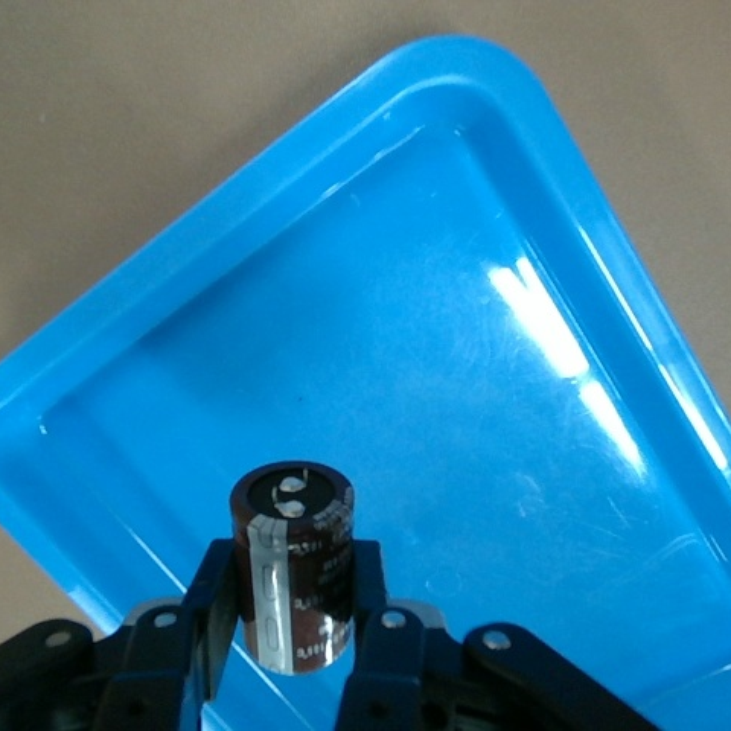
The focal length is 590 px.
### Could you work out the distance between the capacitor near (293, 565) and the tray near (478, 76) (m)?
0.151 m

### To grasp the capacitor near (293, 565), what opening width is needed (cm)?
2.7 cm

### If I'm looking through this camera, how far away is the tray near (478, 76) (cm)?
17.8 cm

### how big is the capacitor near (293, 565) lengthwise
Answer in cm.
5.0 cm

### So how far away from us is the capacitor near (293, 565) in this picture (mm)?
130 mm

